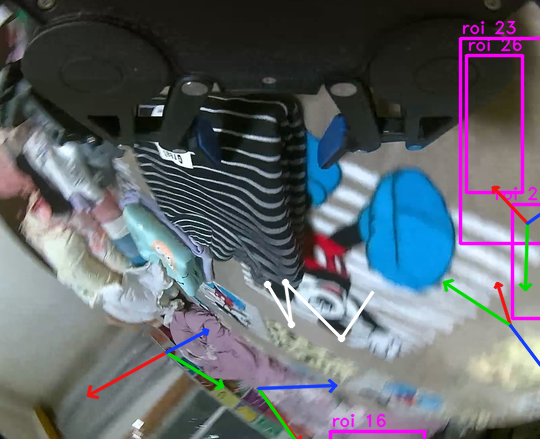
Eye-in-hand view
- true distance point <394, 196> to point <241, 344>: 1272 mm.
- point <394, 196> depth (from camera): 149 mm.
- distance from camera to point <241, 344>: 1210 mm.
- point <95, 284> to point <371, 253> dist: 1054 mm.
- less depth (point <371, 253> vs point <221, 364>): Point <371, 253>.
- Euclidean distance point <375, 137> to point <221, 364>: 1582 mm.
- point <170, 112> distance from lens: 70 mm.
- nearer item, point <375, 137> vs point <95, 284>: Point <375, 137>.
